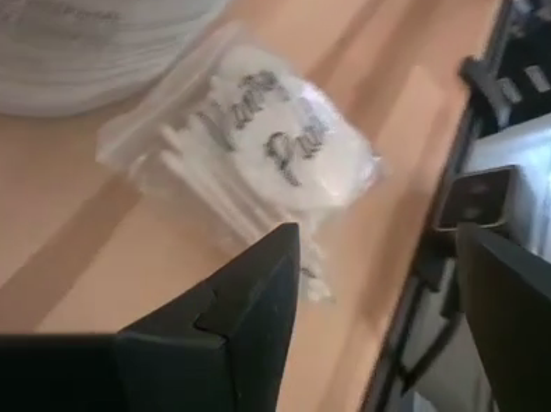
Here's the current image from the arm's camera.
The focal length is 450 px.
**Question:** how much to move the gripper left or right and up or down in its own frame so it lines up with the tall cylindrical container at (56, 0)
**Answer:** 74 millimetres to the left; 56 millimetres up

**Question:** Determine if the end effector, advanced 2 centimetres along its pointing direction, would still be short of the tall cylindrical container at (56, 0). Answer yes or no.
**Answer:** no

